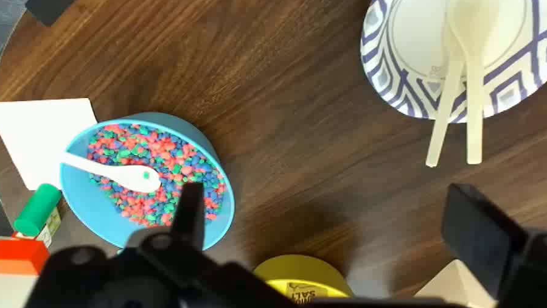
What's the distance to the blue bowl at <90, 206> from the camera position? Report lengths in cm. 46.3 cm.
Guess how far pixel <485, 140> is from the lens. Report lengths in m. 0.439 m.
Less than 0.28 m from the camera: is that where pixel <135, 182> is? No.
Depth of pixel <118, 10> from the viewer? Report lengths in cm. 39.2 cm.
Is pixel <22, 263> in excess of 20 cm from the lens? Yes.
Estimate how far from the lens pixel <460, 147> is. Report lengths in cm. 44.6 cm.
